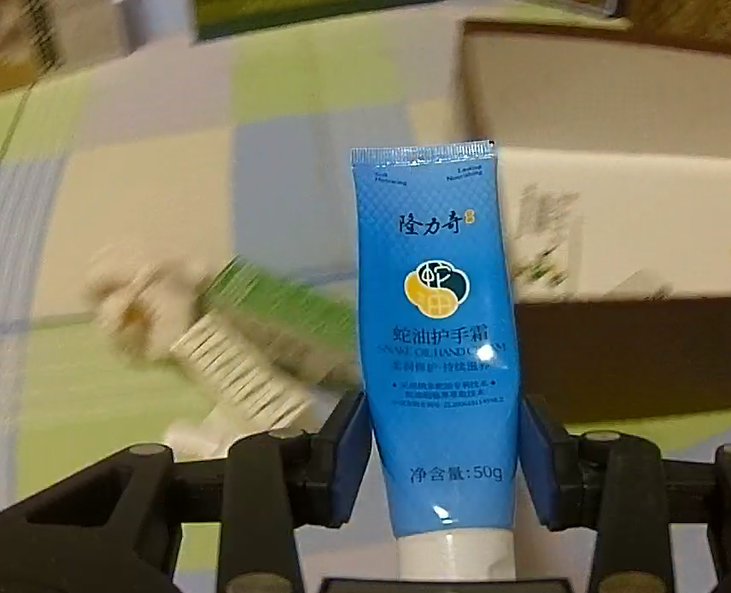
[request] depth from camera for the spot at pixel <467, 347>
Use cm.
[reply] About 15.8 centimetres.
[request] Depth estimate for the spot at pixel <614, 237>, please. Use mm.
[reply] About 430 millimetres.
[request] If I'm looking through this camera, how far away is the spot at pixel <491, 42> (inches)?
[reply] About 16.1 inches.
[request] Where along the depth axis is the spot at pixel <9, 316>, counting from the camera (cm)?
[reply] About 38.8 centimetres.
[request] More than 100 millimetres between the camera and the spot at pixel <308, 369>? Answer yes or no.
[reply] Yes.
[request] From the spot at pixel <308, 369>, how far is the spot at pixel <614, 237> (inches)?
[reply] About 9.4 inches.
